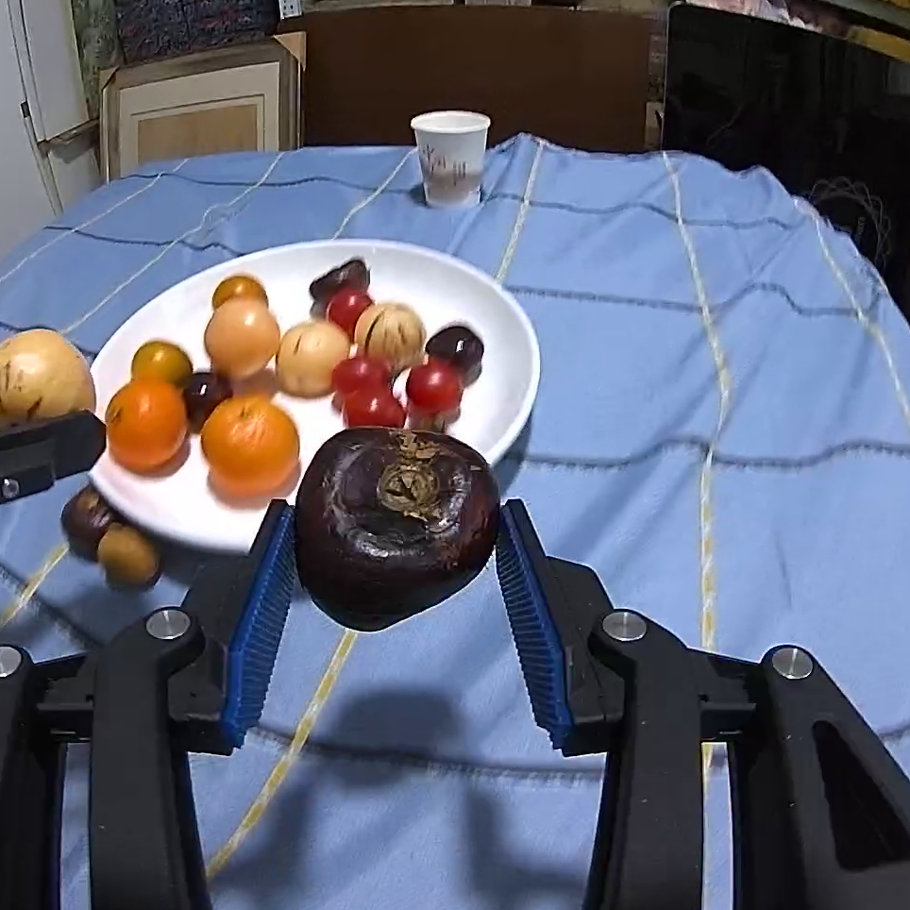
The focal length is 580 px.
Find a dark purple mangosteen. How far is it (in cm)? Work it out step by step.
Location: (396, 538)
Endpoints: (295, 519), (494, 544)
Size in pixels = √((494 − 295)² + (544 − 519)²) = 201 px
Physical size ≈ 3.9 cm
Depth = focal length × physical size ÷ size in pixels = 580 × 3.9 ÷ 201 = 11.3 cm
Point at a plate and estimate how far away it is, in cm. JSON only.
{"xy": [491, 311], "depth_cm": 34.6}
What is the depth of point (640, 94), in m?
1.14
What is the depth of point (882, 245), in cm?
102.7
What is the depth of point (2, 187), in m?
1.24
